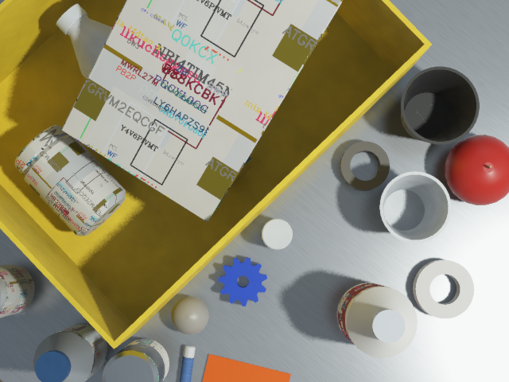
Seen from the camera, the spot at pixel 83,346 lies at a depth of 95.3 cm.
The distance from the camera to the bottle seen at 71,355 is 93.0 cm.
The spot at pixel 504,380 has a depth from the camera of 107.7 cm.
A string stretched from the ball seen at 189,315 to the spot at pixel 504,380 would measure 34.3 cm.
As the crow flies, the spot at pixel 341,329 to the bottle seen at 71,355 is 28.5 cm.
The distance from the camera to the ball seen at 189,315 is 104.0 cm.
The range from the camera to the spot at pixel 116,263 is 107.9 cm.
Seen from the camera, the spot at pixel 281,374 lies at a depth of 107.3 cm.
